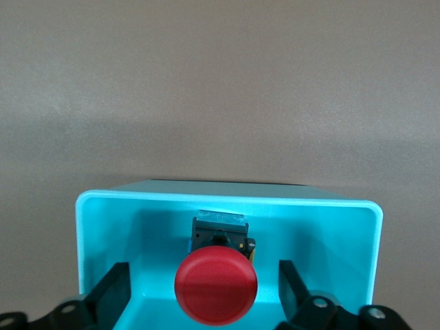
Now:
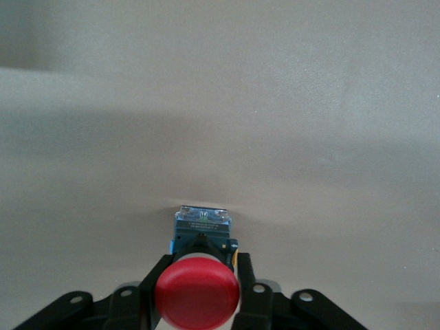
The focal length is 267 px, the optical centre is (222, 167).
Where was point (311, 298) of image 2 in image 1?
on the gripper
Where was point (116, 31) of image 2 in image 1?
[416, 299]
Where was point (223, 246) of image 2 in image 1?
moved
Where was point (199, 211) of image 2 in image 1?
moved
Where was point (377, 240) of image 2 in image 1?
out of view
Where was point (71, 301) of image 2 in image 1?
on the gripper
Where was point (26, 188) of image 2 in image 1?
out of view
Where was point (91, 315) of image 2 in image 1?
on the gripper
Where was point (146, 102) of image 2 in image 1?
out of view
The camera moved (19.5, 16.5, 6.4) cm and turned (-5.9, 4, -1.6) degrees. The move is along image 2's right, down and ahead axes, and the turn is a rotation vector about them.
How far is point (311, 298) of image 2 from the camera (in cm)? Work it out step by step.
In image 1: it moves with the camera, so can't triangulate
Depth: about 10.6 cm
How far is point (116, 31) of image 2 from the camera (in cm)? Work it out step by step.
In image 1: (416, 299)
Lens distortion: small
Without the rotation = (416, 299) rotated by (5.9, -4, 1.6) degrees = (378, 266)
Disparity in x = 378 - 116 = 262 px
Pixels from centre = 378 - 222 = 156 px
Depth = (focal length * move right - pixels from centre * move ahead) / disparity = (267 * 19.5 - 156 * 6.4) / 262 = (5206.5 - 998.4) / 262 = 4208.1 / 262 = 16.1 cm
